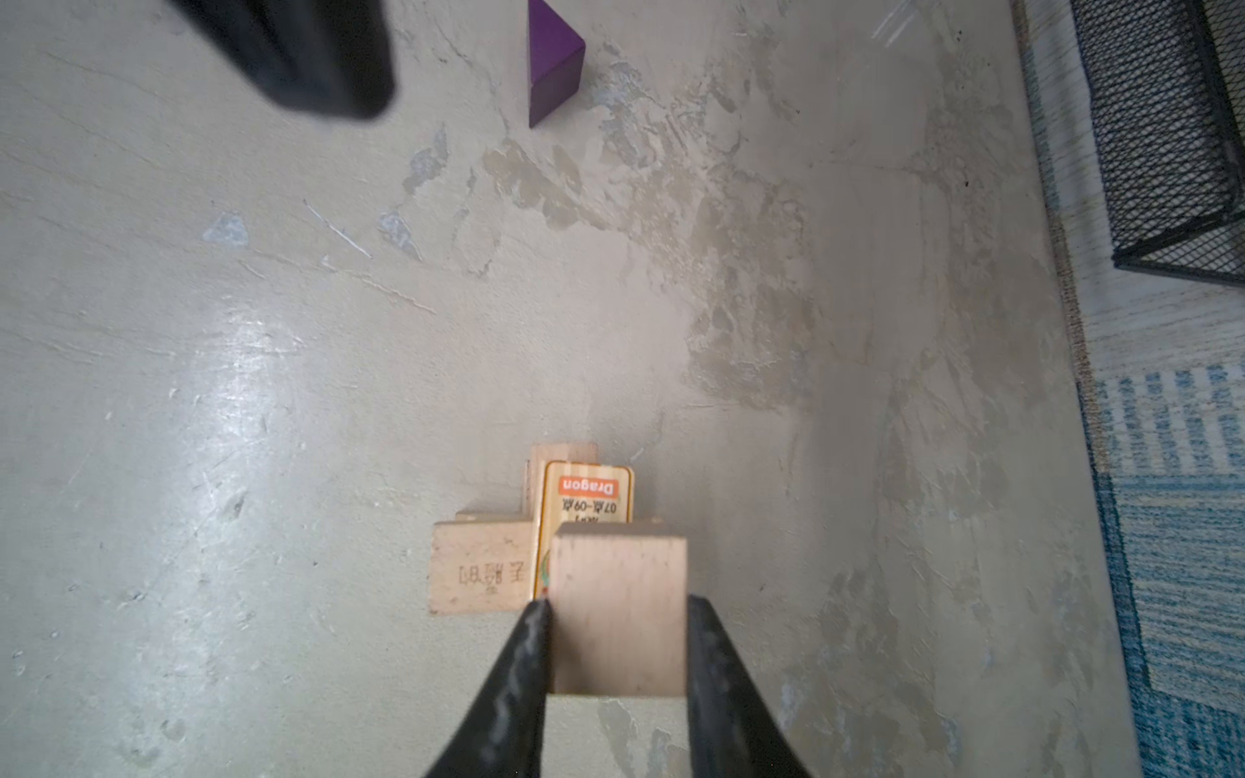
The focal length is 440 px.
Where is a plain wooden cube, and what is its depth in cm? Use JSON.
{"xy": [620, 565], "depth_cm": 9.1}
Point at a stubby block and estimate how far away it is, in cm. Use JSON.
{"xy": [555, 44], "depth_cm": 22.6}
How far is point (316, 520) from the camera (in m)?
0.187
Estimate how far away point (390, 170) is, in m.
0.223
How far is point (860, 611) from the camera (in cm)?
24.1
